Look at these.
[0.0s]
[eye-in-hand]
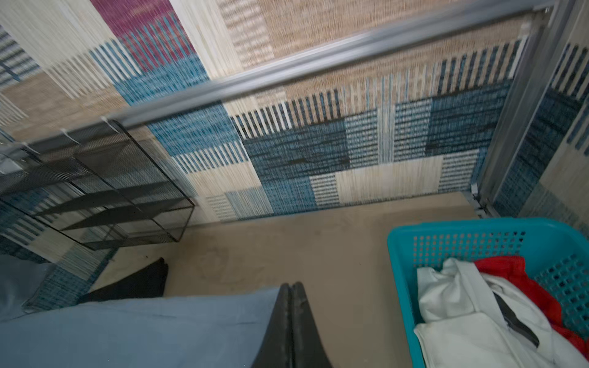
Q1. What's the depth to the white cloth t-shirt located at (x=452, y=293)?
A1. 0.326 meters.

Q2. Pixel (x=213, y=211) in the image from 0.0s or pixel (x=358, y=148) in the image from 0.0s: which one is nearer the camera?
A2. Pixel (x=358, y=148) in the image from 0.0s.

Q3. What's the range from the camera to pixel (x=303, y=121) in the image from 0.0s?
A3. 0.473 meters.

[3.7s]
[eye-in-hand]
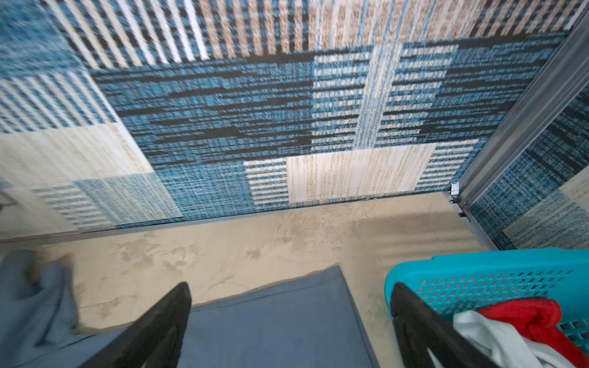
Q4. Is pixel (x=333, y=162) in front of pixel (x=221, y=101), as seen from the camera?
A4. No.

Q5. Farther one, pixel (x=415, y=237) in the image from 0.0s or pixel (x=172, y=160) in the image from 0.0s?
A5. Pixel (x=172, y=160) in the image from 0.0s.

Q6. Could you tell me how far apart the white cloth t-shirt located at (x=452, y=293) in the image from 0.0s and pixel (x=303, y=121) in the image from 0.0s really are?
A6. 0.398 meters.

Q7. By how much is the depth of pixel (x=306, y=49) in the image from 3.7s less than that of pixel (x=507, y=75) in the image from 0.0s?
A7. 0.142 meters.

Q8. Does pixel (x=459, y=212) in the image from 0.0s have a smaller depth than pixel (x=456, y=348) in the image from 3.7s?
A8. No.

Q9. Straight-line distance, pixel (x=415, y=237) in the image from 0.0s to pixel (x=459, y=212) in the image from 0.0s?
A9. 0.199 meters.

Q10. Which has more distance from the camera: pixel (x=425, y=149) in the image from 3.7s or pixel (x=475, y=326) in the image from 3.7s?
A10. Pixel (x=425, y=149) in the image from 3.7s.

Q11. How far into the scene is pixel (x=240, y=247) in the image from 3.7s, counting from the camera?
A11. 0.353 meters.

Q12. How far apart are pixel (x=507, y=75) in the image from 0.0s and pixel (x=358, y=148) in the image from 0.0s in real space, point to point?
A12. 0.282 meters.

